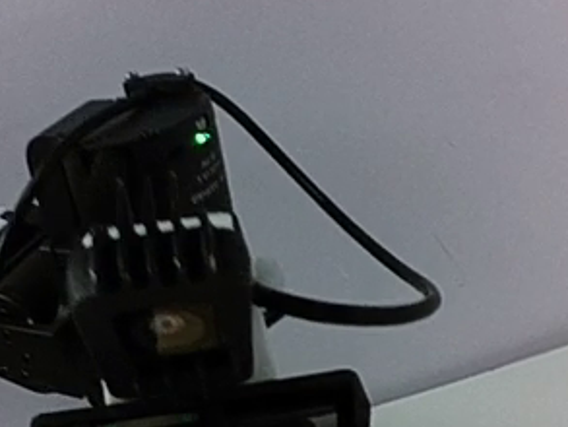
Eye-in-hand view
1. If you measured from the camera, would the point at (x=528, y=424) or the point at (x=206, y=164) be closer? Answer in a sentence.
The point at (x=206, y=164) is in front.
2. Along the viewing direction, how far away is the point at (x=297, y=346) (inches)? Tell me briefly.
Looks like 26.8 inches.
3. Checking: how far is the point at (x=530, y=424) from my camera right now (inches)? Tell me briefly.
Estimated at 24.2 inches.
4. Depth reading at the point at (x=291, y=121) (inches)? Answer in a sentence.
The point at (x=291, y=121) sits about 23.2 inches away.
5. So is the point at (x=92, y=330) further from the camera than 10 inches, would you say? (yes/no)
No.
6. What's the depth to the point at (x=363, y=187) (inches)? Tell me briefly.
Approximately 24.5 inches.
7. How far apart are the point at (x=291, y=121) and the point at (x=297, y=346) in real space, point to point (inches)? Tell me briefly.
About 9.3 inches.
